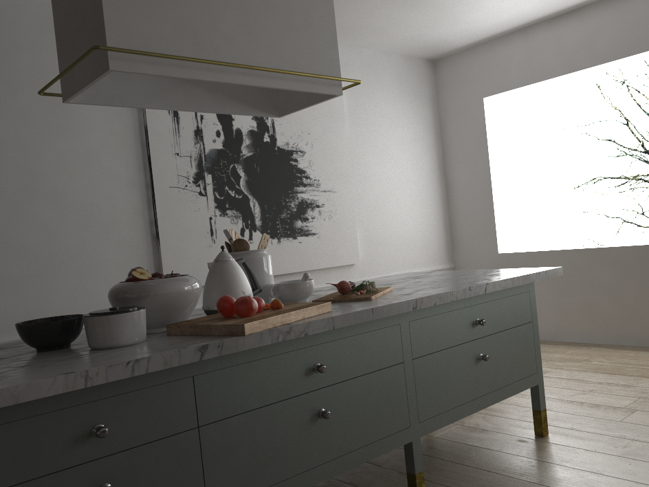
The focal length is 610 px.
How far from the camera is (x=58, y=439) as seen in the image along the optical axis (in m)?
1.33

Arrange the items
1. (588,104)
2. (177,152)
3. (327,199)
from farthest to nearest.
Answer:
(588,104)
(327,199)
(177,152)

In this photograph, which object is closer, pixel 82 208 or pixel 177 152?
pixel 82 208

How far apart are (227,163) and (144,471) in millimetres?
2564

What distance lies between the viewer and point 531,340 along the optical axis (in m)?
2.58

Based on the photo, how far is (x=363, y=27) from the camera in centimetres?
424

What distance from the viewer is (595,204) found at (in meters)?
4.70

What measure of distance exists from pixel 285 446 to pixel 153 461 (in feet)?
1.30

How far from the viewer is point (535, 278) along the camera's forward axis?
8.06 ft

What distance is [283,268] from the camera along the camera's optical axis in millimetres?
4019

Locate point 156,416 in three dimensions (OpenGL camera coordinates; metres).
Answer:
(-0.41, -0.42, -1.47)

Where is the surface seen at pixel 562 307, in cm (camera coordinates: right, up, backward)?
(178, -48, -454)

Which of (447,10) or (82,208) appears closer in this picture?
(82,208)

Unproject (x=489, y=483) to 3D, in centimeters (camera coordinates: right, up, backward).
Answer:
(60, -87, -220)

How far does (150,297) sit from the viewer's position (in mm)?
1720

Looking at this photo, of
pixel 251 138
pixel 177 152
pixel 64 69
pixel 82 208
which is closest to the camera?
pixel 64 69

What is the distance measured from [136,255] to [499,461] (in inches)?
85.3

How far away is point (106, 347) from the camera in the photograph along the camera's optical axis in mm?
1550

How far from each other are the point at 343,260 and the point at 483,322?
2115 millimetres

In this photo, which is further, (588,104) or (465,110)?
(465,110)

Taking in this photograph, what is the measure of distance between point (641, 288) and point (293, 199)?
2.43 meters

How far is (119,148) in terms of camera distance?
3.39 meters

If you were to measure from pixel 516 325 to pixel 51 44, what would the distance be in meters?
2.69
